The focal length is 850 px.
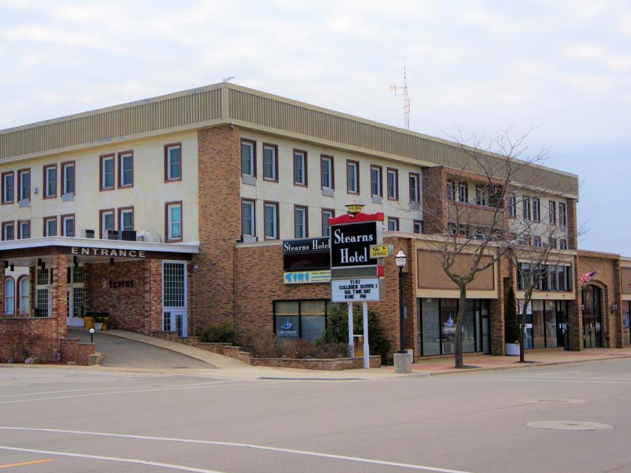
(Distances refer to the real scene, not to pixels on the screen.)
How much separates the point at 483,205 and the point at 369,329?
24.6m

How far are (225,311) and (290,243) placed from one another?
17.1 ft

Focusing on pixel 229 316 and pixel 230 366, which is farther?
pixel 229 316

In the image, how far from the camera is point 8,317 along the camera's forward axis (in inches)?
1504

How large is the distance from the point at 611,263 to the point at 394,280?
2378 cm

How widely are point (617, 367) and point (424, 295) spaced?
26.8ft

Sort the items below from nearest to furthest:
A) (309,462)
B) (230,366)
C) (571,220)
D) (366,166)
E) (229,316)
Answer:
1. (309,462)
2. (230,366)
3. (229,316)
4. (366,166)
5. (571,220)

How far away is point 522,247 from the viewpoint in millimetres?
41840

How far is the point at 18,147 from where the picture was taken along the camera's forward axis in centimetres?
4886

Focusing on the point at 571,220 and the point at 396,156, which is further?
the point at 571,220

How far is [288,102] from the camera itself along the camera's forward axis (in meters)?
43.3

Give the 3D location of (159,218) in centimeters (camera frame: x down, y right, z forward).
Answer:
(-93, -792, 4275)

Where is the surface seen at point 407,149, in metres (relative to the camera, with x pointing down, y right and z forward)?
(-5.20, 5.51, 50.74)

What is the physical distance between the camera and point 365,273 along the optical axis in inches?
1257

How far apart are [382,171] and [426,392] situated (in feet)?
96.3

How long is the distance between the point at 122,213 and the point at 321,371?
59.6 feet

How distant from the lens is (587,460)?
1082cm

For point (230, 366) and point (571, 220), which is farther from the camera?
point (571, 220)

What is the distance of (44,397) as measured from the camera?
21906 millimetres

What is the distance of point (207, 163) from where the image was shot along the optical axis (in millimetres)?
40949

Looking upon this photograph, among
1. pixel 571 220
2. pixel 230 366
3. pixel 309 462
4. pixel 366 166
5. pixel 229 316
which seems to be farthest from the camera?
pixel 571 220

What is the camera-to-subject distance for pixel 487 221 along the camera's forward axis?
53.7 meters

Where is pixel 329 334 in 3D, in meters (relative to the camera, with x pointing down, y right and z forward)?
(4.04, 0.56, 34.86)
